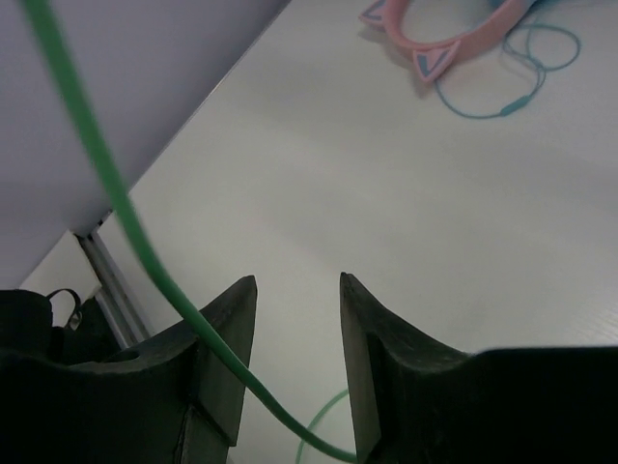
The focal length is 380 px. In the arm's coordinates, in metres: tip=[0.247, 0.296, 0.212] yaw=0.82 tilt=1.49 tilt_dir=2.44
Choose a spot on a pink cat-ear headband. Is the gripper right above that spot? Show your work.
Pink cat-ear headband: pixel (435, 57)
Going straight down, the gripper lands at: (421, 384)
Error right in the image ~ 0.078 m
Error up in the image ~ 0.304 m
Image right, in the arm's axes = (cos(yaw), sin(yaw)) = (cos(0.82), sin(0.82)) = (0.682, 0.731)
Image up, in the arm's axes = (-sin(yaw), cos(yaw)) = (-0.731, 0.682)
Move = error right * image right + error up * image up = 0.078 * (0.682, 0.731) + 0.304 * (-0.731, 0.682) = (-0.169, 0.264) m
Goal = tip + move = (0.247, 0.296) + (-0.169, 0.264) = (0.078, 0.560) m
Distance to move = sqrt((-0.169)**2 + 0.264**2) = 0.313 m
Lined up (within 0.02 m)? 0.313 >= 0.02, so no
